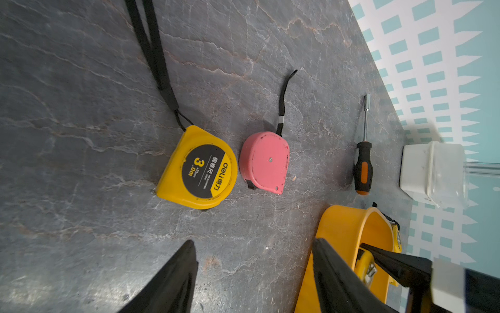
The screwdriver sits 0.318 m from the gripper's fingertips.
Measured sideways from the fingers, the position of the tape measure @ column 197, row 183 is 0.042 m left.
From the hand camera's perspective, the tape measure @ column 197, row 183 is offset from the gripper centerline by 0.008 m up.
The tape measure @ column 197, row 183 lies at roughly 0.132 m from the camera.
